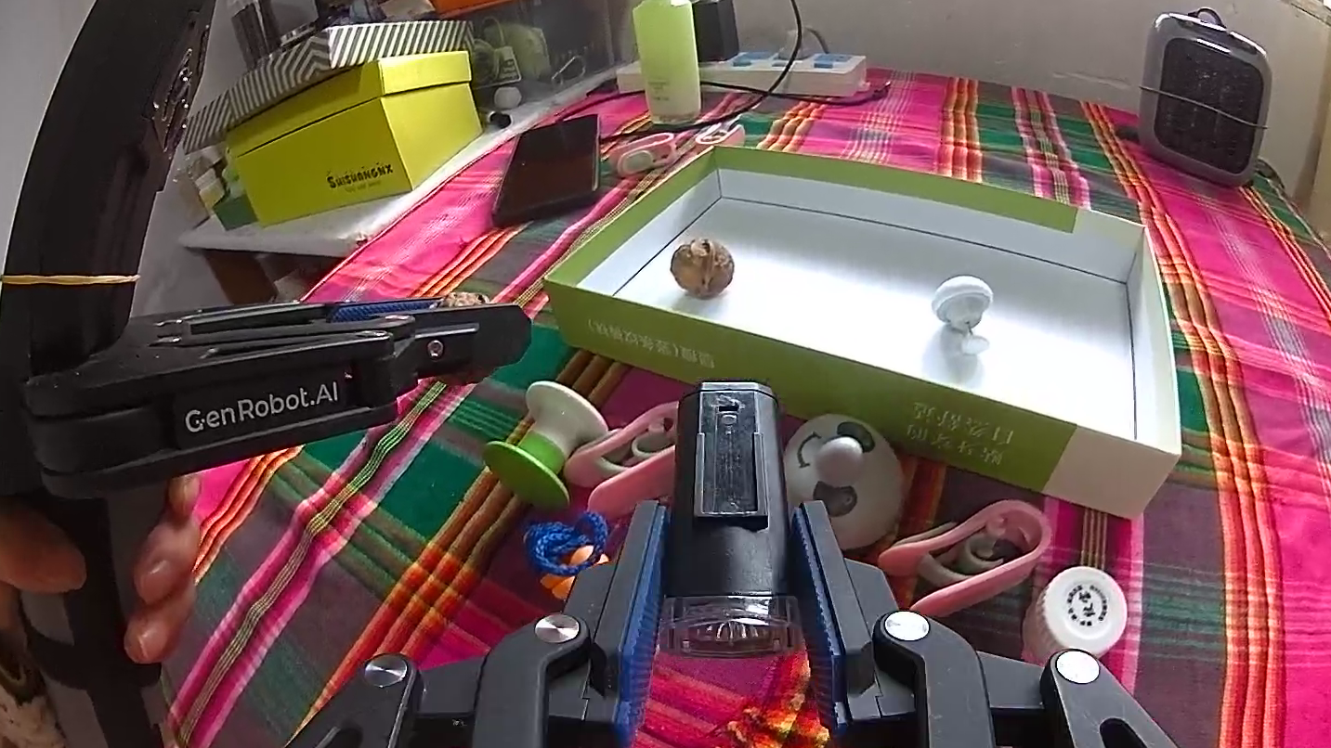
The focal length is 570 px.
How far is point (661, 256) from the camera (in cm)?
29.2
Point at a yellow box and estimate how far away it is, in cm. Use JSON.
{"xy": [363, 136], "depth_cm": 40.9}
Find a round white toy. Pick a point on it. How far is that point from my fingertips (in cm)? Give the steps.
Where the fingertips would meet: at (727, 534), depth ≈ 12.9 cm
Round white toy: at (838, 458), depth ≈ 16.1 cm
Forward = object depth - fingertip depth = 16.1 - 12.9 = 3.2 cm
Right of the fingertips ≈ 3.2 cm
Down from the fingertips ≈ -1.3 cm
Distance = √(forward² + right² + down²) = √(3.2² + 3.2² + (-1.3)²) = 4.7 cm
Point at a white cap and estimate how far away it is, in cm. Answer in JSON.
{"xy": [1080, 610], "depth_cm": 12.0}
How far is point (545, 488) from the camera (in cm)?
17.4
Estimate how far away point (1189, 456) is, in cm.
16.4
